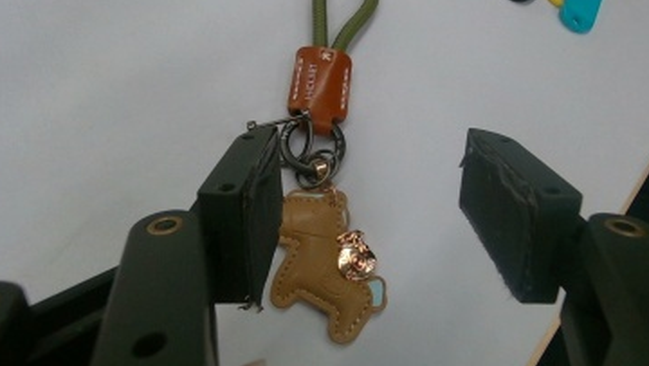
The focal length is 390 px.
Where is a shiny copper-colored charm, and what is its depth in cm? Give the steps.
Pixel: (354, 260)
Edge pixels: (356, 231), (356, 280)
Size in the image = 280 - 231 = 49 px
True size ≈ 1.8 cm
Depth = focal length × true size / size in the image = 390 × 1.8 / 49 = 14.3 cm
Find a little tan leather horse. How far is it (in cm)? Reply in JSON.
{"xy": [330, 276], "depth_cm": 14.5}
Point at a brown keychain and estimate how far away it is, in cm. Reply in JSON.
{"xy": [327, 246], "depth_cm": 14.9}
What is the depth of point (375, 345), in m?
0.143
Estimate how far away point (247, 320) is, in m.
0.139
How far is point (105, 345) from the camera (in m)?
0.049
